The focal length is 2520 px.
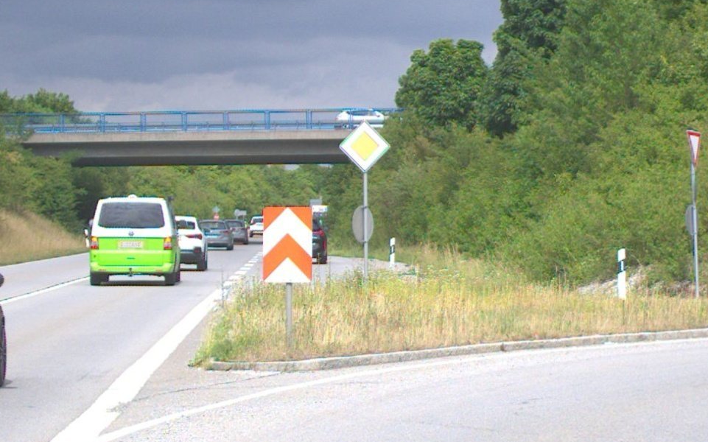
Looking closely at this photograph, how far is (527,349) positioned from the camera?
90.2 feet

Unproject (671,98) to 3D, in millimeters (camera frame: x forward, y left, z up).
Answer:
(63938, -8047, 3087)

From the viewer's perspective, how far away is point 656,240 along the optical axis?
54773mm

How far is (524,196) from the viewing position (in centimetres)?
7457

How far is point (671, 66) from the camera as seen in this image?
6416 centimetres

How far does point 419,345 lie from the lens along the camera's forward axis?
85.7ft

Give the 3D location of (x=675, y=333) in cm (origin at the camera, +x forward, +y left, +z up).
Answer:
(3041, -388, -135)

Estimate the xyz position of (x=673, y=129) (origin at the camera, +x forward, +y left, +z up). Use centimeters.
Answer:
(5839, -739, 210)

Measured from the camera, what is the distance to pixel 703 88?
6022cm

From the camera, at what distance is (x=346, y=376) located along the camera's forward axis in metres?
23.2

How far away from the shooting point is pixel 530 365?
82.0 ft

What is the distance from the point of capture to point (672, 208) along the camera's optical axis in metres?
53.3
